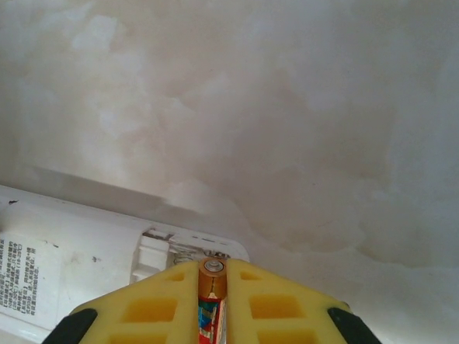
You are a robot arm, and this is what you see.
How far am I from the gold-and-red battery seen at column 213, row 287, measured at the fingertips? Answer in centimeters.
The gold-and-red battery seen at column 213, row 287 is 0.8 cm away.
